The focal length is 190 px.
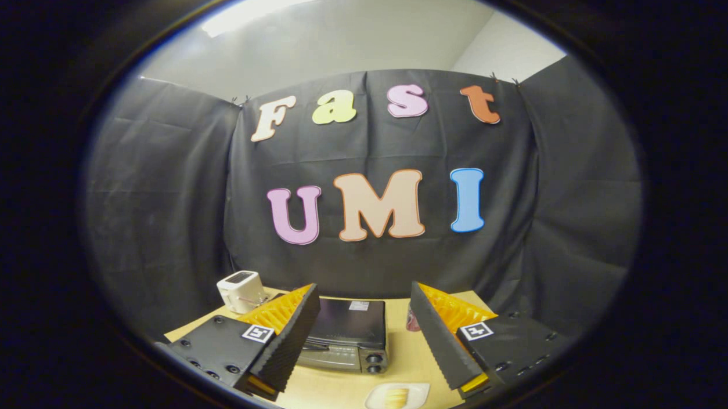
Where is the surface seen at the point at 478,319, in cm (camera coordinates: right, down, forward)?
(6.4, 7.4, 7.2)

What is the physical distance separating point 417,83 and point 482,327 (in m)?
1.05

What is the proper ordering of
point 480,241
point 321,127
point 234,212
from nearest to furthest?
point 480,241
point 321,127
point 234,212

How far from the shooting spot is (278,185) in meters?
0.86

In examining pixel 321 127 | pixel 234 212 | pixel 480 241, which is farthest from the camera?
pixel 234 212

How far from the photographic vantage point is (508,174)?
2.212 ft

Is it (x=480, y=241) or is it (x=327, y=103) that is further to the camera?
(x=327, y=103)

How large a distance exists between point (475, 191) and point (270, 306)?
82.4 centimetres

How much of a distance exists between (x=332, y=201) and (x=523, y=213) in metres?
0.91

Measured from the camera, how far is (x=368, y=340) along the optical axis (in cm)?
29.3

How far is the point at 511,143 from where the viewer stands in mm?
663

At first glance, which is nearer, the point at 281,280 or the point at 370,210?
the point at 370,210

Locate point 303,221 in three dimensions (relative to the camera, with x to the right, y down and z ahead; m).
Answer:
(-0.277, 0.086, 0.833)

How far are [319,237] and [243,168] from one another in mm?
643

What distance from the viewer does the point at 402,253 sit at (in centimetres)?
76.3

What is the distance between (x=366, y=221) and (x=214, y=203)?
899mm

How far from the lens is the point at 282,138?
2.835 ft

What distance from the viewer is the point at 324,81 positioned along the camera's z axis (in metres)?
0.83

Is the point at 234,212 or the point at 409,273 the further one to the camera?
the point at 234,212

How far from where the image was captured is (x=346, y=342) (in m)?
0.29

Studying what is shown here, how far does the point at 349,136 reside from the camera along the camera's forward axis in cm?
79.4

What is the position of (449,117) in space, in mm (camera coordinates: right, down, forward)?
(384, -459, 717)

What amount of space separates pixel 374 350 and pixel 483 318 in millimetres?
325
